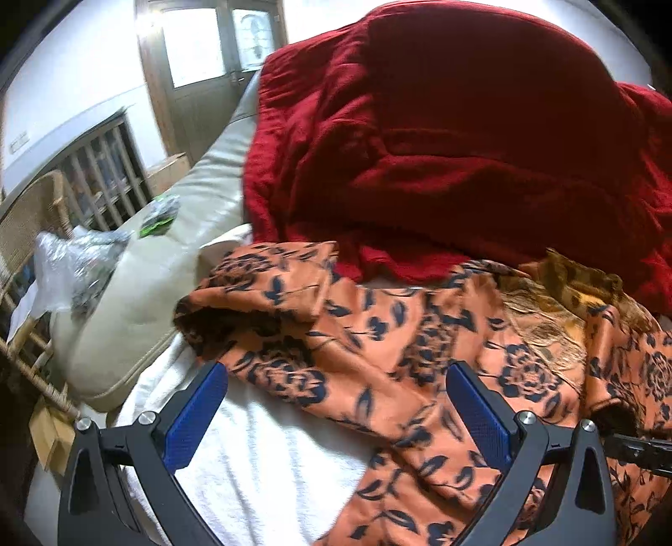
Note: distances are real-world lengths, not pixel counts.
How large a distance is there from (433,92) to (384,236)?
0.217 m

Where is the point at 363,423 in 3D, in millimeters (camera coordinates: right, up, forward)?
(18, -85, 146)

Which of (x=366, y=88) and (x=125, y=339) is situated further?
(x=366, y=88)

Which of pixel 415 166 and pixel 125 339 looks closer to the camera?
pixel 125 339

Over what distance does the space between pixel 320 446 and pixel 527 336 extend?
204 millimetres

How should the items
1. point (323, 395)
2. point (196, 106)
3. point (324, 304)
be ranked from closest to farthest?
point (323, 395)
point (324, 304)
point (196, 106)

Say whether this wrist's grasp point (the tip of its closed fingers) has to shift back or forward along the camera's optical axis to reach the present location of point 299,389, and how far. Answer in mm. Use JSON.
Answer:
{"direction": "forward", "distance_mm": 37}

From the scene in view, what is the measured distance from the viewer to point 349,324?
216 millimetres

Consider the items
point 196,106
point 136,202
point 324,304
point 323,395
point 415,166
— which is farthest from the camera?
point 196,106

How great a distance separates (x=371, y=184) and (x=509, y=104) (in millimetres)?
229

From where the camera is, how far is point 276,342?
19.8 centimetres

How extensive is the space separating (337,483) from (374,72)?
46.7 cm

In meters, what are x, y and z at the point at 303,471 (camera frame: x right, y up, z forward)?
(-0.021, -0.125, 0.144)

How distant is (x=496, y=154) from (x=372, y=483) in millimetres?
347

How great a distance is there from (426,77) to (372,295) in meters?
0.310

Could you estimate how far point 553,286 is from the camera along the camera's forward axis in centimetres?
20.1

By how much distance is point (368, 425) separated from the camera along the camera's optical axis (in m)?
0.145

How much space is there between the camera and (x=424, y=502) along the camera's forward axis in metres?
0.117

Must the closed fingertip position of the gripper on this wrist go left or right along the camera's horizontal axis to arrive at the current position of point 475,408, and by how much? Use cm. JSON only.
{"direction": "right", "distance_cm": 5.5}

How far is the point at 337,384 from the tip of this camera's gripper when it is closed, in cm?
4.9

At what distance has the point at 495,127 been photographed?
8.92 inches

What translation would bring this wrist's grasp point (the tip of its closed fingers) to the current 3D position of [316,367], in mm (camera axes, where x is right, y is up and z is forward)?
(-13, -22, 51)

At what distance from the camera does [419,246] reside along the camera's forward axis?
0.279 m

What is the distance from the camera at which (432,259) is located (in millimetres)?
264

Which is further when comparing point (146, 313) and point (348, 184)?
point (348, 184)

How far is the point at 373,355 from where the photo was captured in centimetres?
19.3

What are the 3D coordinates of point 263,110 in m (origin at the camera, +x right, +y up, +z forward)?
(-0.143, 0.363, 0.416)
